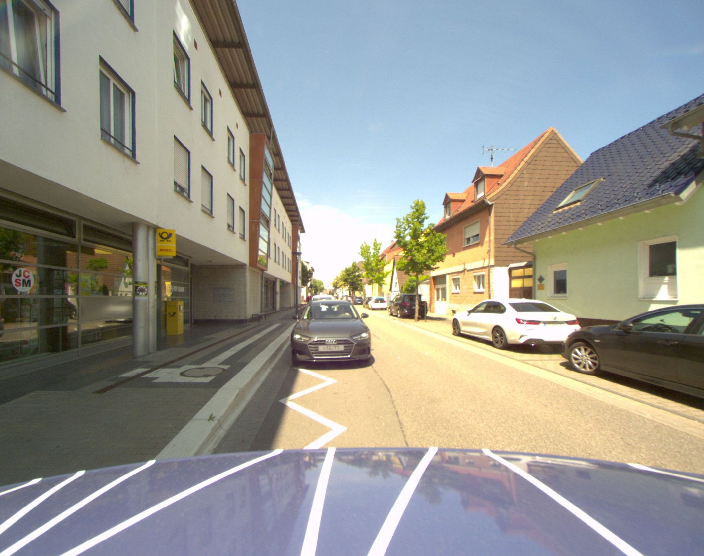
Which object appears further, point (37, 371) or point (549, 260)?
point (549, 260)

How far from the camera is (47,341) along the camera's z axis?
6102 mm

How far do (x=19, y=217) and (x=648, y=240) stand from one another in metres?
15.4

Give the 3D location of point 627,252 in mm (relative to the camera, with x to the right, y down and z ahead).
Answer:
(8737, -758, 10278)

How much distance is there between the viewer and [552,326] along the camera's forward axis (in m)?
7.86

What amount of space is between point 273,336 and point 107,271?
733 centimetres

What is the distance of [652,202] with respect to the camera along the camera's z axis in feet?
28.7

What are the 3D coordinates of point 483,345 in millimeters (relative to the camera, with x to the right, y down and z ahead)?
(4271, 2257, 10031)

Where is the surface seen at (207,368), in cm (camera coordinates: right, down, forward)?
(-306, 191, 601)

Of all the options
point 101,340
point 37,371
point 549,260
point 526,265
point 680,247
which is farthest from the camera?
point 526,265

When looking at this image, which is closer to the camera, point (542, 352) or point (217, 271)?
point (542, 352)

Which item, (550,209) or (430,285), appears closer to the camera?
(550,209)

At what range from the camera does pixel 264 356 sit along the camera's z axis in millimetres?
7402

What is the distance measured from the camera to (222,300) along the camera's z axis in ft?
48.6

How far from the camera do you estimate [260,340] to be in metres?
9.99

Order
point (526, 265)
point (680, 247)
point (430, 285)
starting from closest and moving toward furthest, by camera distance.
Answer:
point (680, 247) < point (526, 265) < point (430, 285)

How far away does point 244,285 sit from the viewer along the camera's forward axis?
15.0 m

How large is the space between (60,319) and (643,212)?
15102mm

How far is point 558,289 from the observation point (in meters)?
13.5

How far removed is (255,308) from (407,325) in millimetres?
8573

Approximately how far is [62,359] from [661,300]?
15.2 metres

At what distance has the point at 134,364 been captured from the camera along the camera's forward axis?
6.22m

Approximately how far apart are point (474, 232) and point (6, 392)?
21.2 meters
